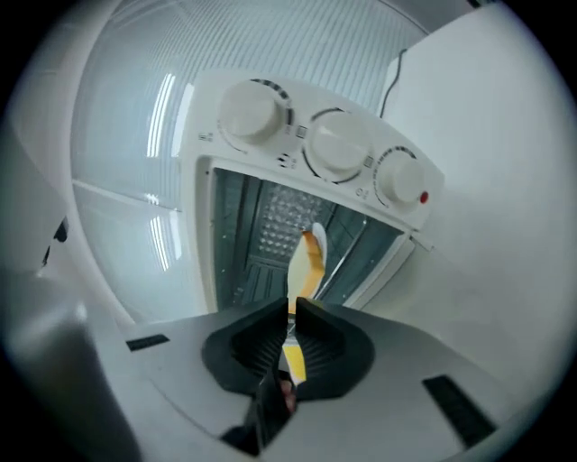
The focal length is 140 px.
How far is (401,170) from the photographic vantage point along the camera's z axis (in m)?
0.082

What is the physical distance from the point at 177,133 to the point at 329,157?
47.2cm

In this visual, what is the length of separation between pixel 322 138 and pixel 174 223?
54.4cm

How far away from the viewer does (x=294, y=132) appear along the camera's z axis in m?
0.083

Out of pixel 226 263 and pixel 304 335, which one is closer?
pixel 304 335

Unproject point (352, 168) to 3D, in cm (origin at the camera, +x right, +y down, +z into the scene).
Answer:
(4.2, -4.1, 8.1)

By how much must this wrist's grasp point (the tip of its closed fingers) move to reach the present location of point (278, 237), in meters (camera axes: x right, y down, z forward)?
(-0.030, -0.029, 0.314)

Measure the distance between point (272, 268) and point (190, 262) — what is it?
12.69 inches

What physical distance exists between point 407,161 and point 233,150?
5.31 inches

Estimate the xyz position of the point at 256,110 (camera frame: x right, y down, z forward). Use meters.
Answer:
(-0.020, -0.071, 0.065)

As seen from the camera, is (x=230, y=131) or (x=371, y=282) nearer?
(x=230, y=131)

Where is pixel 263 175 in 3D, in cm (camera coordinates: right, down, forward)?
(-2.1, -4.3, 10.2)

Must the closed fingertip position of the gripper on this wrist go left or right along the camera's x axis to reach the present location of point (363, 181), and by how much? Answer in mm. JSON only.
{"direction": "right", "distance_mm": 67}

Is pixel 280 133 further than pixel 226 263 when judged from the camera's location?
No

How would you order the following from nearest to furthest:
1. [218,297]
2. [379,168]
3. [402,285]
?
1. [379,168]
2. [402,285]
3. [218,297]

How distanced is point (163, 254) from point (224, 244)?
0.534 metres

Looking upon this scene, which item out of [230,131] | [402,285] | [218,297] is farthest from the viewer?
[218,297]

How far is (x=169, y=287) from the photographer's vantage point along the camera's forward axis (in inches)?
22.01

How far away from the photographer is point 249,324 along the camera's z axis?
60mm

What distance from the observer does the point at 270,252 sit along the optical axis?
0.444 meters

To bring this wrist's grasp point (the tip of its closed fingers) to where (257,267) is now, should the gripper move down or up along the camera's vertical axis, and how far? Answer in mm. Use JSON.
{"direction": "down", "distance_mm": 70}

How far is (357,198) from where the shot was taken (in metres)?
0.106

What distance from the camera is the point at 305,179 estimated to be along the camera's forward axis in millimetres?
99

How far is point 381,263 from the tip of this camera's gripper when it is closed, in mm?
140

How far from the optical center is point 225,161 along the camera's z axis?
0.310ft

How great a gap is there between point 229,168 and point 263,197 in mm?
258

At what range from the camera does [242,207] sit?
186 millimetres
